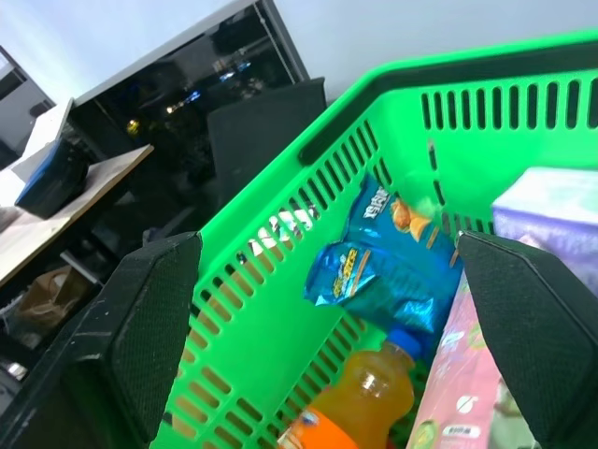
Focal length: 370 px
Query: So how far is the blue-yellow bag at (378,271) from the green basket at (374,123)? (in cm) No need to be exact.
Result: I'd say 15 cm.
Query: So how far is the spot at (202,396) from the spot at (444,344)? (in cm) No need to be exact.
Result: I'd say 17 cm.
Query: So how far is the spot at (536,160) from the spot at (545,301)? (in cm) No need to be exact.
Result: I'd say 26 cm.
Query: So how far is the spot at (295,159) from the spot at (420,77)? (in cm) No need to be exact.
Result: I'd say 13 cm.
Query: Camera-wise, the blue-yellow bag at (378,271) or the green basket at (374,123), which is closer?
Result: I'd say the blue-yellow bag.
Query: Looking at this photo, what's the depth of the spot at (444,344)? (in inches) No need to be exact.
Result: It's roughly 10 in from the lens.
